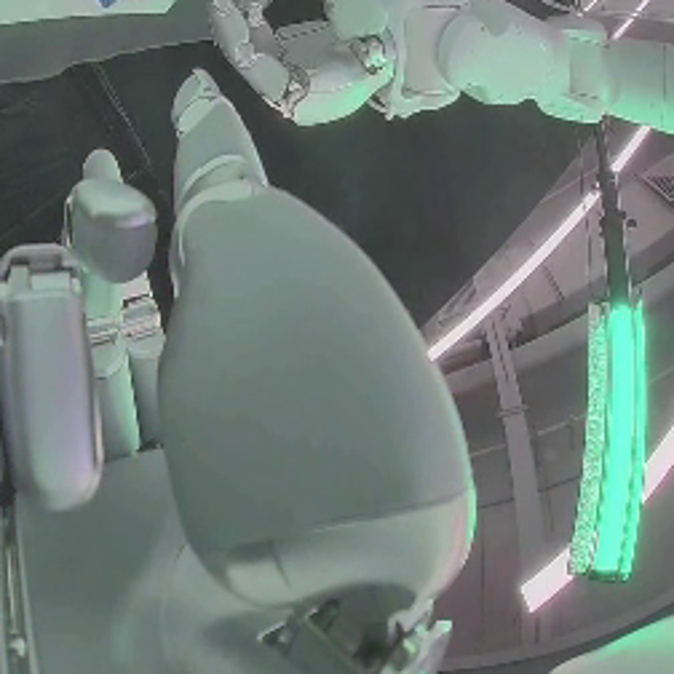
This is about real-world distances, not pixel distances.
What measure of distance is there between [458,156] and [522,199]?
0.316 meters

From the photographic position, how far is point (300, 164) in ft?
2.965

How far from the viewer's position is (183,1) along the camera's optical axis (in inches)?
12.92

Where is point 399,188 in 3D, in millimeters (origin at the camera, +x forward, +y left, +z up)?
(994, -187, 319)

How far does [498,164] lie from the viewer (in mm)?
1059

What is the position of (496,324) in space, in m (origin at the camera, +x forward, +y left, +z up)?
(3.031, -1.341, 0.029)

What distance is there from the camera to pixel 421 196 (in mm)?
1026

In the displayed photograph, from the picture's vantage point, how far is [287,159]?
886mm

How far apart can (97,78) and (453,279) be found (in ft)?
3.910

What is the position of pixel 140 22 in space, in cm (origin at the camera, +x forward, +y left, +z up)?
(29.2, 20.4, 28.2)

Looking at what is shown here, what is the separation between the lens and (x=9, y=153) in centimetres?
49.1

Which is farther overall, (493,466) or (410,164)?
(493,466)

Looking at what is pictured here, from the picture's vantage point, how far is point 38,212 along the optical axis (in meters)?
0.564

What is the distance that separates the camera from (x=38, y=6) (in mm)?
141

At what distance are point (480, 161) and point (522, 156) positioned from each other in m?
0.174

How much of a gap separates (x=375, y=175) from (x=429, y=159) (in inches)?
6.51

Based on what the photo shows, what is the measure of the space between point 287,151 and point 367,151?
8.57 inches

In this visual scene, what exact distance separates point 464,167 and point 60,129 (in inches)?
43.97

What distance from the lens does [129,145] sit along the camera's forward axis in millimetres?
772
